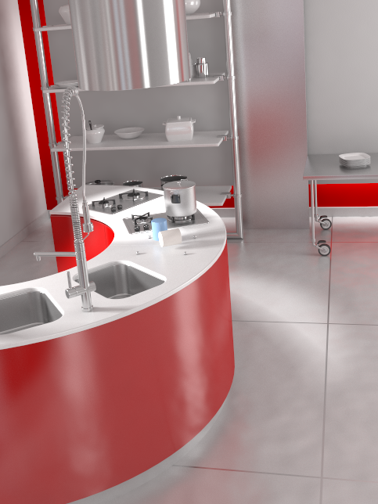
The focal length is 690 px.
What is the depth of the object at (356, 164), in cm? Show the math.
Opposite edges: (342, 164), (370, 164)
True size ~ 22.8 cm
Apparent size = 370 - 342 = 28 px
Distance from the camera = focal length * true size / apparent size = 690 * 22.8 / 28 = 561.9 cm
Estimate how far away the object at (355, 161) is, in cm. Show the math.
Opposite edges: (339, 160), (371, 161)
True size ~ 25.5 cm
Apparent size = sqrt((371 - 339)**2 + (161 - 160)**2) = 32 px
Distance from the camera = focal length * true size / apparent size = 690 * 25.5 / 32 = 549.8 cm
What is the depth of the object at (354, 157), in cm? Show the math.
Opposite edges: (339, 157), (369, 155)
True size ~ 24.5 cm
Apparent size = sqrt((369 - 339)**2 + (157 - 155)**2) = 30 px
Distance from the camera = focal length * true size / apparent size = 690 * 24.5 / 30 = 563.5 cm
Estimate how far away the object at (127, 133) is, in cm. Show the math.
Opposite edges: (114, 132), (144, 129)
True size ~ 26.9 cm
Apparent size = sqrt((144 - 114)**2 + (132 - 129)**2) = 30 px
Distance from the camera = focal length * true size / apparent size = 690 * 26.9 / 30 = 618.7 cm
